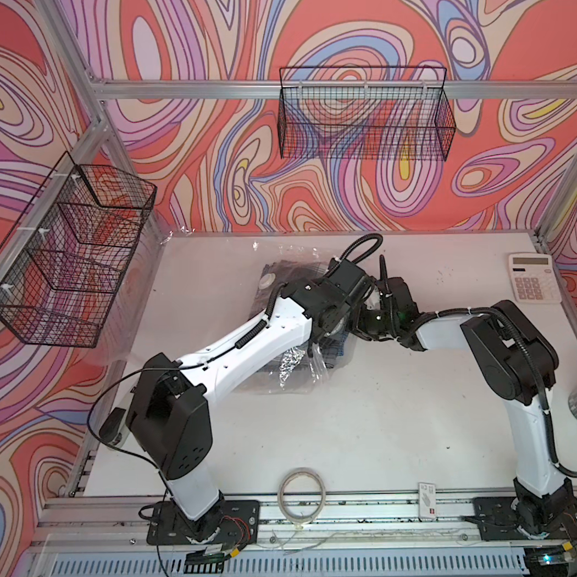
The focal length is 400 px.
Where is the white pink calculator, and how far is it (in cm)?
(533, 275), 109.2 cm
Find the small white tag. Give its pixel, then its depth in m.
(426, 492), 0.769 m
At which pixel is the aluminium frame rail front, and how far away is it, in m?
(423, 539), 0.731 m
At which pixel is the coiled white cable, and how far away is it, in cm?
(298, 520), 74.0 cm
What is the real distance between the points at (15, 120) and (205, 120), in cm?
38.6
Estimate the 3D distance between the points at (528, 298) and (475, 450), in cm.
43.9
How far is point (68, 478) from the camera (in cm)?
84.0
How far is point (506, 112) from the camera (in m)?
0.978
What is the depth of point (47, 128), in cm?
79.1
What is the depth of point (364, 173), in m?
1.112
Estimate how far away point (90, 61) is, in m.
0.869
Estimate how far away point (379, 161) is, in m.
1.090
